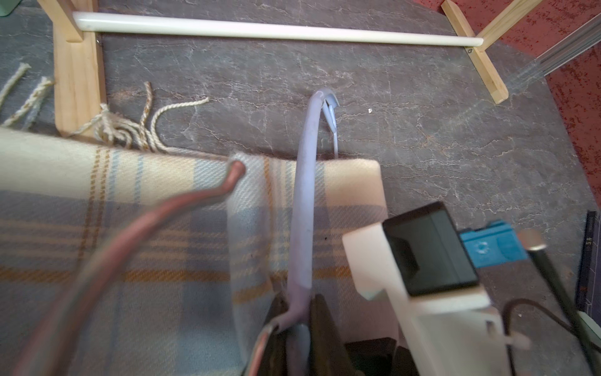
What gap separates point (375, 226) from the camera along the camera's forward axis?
9.3 cm

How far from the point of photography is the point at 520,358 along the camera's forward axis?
229mm

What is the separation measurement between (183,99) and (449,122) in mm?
365

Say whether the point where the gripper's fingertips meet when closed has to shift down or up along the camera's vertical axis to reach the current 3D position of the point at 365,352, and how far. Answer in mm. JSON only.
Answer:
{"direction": "down", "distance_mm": 44}

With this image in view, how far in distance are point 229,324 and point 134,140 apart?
6.52 inches

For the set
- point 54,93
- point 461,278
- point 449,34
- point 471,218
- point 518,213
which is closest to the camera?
point 461,278

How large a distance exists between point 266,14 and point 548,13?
58.6 cm

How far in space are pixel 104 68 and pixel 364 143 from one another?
0.914ft

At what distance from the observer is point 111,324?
5.20 inches

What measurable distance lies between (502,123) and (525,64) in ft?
0.74

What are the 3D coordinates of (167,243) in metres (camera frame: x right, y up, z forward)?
(-0.094, -0.039, 0.153)

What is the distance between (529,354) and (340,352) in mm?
325

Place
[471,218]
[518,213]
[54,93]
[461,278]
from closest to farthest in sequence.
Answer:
[461,278] → [54,93] → [471,218] → [518,213]

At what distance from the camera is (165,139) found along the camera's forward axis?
19.5cm

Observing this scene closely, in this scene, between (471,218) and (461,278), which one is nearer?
(461,278)

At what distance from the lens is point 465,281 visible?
0.252 ft

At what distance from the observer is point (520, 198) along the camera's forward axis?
1.027 ft

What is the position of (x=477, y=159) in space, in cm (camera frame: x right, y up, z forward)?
(26.9, 3.8, 31.4)

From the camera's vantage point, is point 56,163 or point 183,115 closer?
point 56,163

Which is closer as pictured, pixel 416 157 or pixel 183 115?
pixel 183 115

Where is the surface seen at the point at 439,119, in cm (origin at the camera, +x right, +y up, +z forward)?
(21.4, 9.5, 31.8)

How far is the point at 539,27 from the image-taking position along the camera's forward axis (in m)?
0.45

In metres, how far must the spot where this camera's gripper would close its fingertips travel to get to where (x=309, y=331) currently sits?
0.02

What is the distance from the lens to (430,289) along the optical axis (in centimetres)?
8.0

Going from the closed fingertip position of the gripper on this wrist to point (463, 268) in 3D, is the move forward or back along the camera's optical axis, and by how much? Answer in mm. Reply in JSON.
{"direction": "back", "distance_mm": 18}

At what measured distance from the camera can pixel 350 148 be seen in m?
0.25

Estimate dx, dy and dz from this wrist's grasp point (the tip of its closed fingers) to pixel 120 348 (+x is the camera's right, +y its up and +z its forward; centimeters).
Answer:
(-10.9, -4.3, 3.4)
